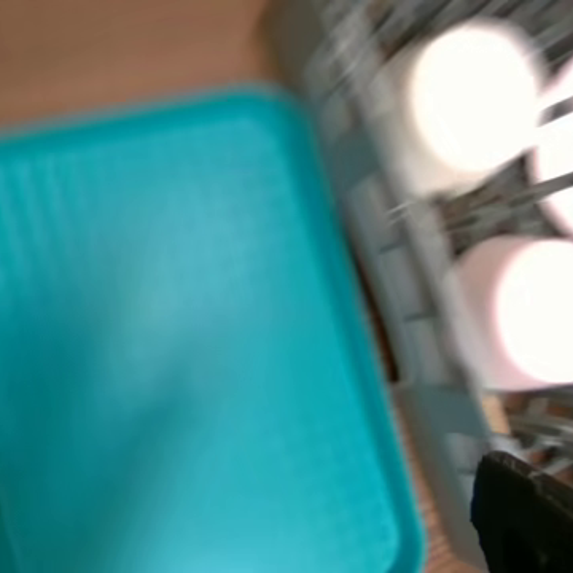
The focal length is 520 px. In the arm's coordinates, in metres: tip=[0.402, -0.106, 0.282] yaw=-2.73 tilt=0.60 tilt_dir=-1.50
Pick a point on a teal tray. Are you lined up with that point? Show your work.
Teal tray: pixel (134, 287)
Going straight down, the gripper lands at: (139, 374)
Error right in the image ≈ -0.005 m
Error up in the image ≈ 0.062 m
Image right, in the arm's axes = (cos(yaw), sin(yaw)) = (cos(-2.73), sin(-2.73)) = (-0.916, -0.400)
Image up, in the arm's axes = (-sin(yaw), cos(yaw)) = (0.400, -0.916)
Move = error right * image right + error up * image up = -0.005 * (-0.916, -0.400) + 0.062 * (0.400, -0.916) = (0.029, -0.055) m
Target = tip + move = (0.402, -0.106) + (0.029, -0.055) = (0.431, -0.161) m
Length of the move = sqrt(0.029^2 + (-0.055)^2) = 0.062 m
Lined up (within 0.02 m)? 0.062 >= 0.02, so no
